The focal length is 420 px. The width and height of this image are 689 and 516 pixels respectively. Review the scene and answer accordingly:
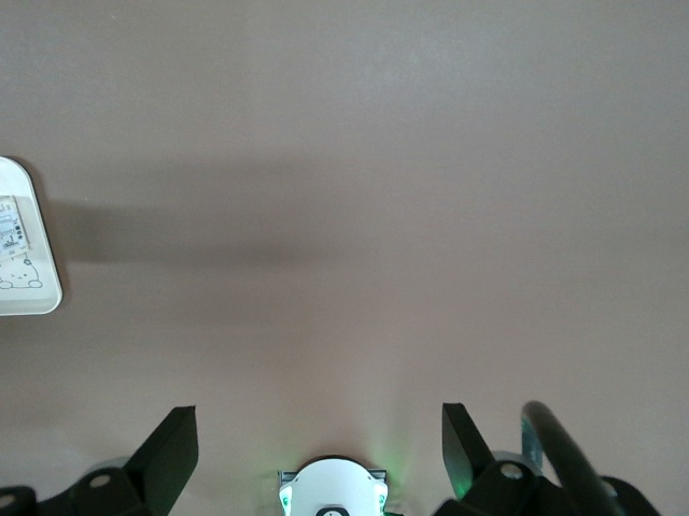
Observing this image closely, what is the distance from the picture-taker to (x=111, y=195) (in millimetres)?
544

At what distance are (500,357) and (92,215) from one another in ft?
2.042

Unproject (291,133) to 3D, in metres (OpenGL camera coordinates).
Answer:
(-0.070, 0.158, -0.523)

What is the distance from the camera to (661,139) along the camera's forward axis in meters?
0.533

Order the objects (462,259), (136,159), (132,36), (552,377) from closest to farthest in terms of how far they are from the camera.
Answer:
(132,36)
(136,159)
(462,259)
(552,377)

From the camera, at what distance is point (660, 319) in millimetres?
627

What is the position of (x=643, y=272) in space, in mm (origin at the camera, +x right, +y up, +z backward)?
(430, -19, -599)

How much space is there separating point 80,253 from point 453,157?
522 mm

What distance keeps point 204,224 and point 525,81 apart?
17.69 inches

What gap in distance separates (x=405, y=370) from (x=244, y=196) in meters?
0.356

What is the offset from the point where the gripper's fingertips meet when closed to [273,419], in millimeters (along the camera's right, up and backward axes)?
(-109, -202, -514)

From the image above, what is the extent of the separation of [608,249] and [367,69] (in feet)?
1.368

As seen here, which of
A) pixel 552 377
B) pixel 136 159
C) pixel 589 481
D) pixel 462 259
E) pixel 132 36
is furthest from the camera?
pixel 552 377

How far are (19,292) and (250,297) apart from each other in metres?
0.323

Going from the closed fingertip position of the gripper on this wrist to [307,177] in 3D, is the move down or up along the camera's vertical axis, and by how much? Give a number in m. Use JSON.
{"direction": "up", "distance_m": 0.166}

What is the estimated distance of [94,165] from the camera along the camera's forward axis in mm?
530

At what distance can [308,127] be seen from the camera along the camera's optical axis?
520mm

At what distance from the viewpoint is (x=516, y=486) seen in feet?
0.323

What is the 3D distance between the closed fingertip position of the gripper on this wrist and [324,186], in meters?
0.414

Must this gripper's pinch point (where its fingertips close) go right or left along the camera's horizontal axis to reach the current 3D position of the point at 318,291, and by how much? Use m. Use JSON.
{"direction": "left", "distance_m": 0.031}

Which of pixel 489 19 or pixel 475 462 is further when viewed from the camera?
pixel 489 19

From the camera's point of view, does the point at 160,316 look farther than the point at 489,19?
Yes

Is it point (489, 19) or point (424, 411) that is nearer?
point (489, 19)

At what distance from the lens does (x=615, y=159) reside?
0.542 meters

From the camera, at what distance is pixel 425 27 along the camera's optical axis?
1.587ft

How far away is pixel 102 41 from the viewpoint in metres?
0.482

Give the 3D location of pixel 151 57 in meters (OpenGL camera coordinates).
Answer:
(-0.232, 0.240, -0.489)
